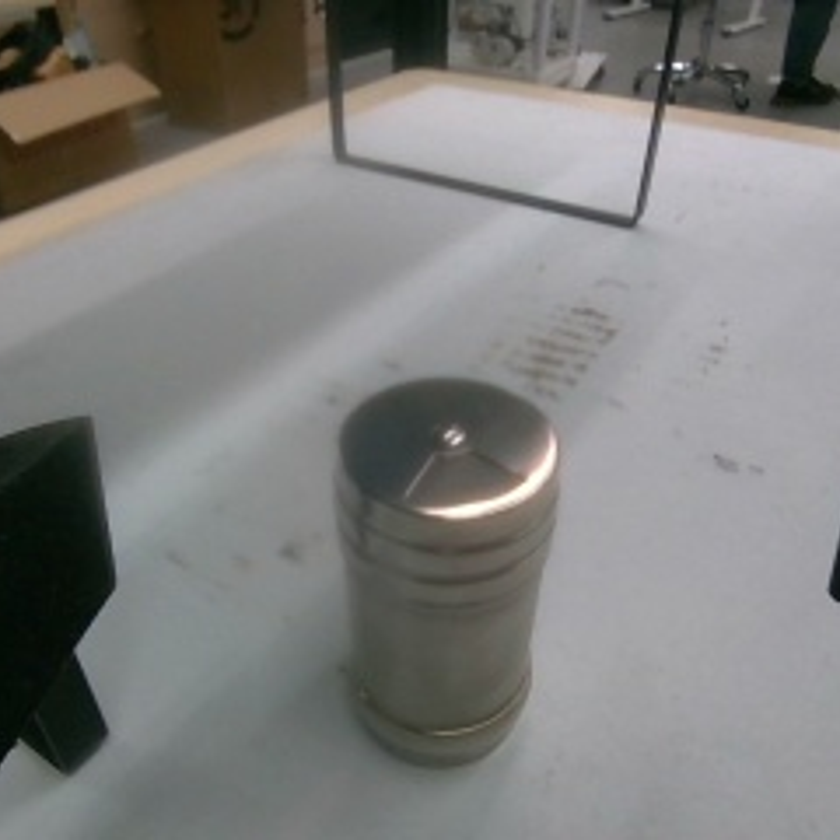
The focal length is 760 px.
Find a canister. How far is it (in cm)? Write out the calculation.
Location: (446, 565)
Endpoints: (348, 572), (540, 572)
Size in the image = 540 - 348 = 192 px
Actual size ~ 3.5 cm
Distance from the camera = focal length * actual size / size in the image = 760 * 3.5 / 192 = 13.9 cm
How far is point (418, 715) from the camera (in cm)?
15.9
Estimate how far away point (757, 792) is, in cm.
16.5
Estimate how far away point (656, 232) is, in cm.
40.2
